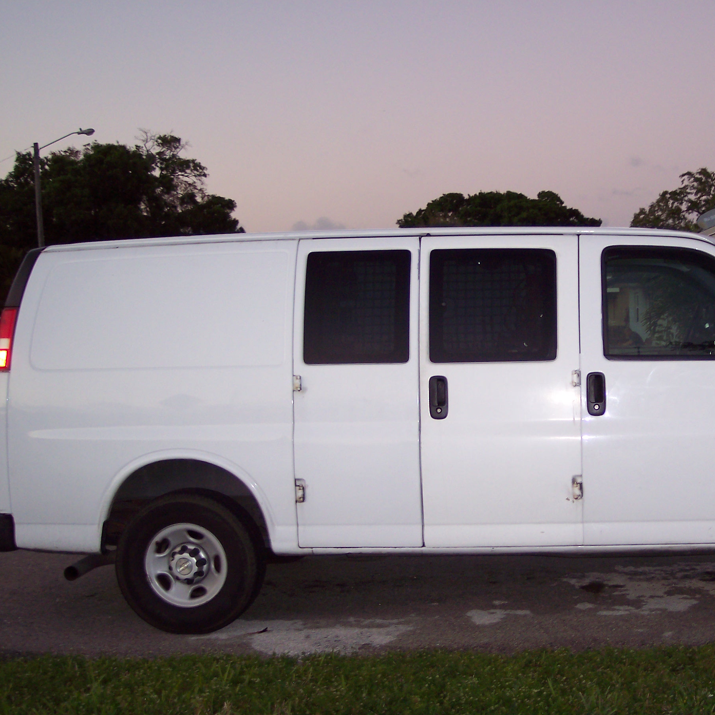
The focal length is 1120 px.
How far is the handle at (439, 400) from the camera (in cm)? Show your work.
Endpoints: (438, 375), (438, 419)
Actual size ≈ 21.8 cm
Size in the image = 419 - 375 = 44 px
Depth = focal length · actual size / size in the image = 1120 · 21.8 / 44 = 554.9 cm
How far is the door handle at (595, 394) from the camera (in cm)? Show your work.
Endpoints: (596, 372), (596, 415)
Actual size ≈ 21.6 cm
Size in the image = 415 - 372 = 43 px
Depth = focal length · actual size / size in the image = 1120 · 21.6 / 43 = 562.6 cm
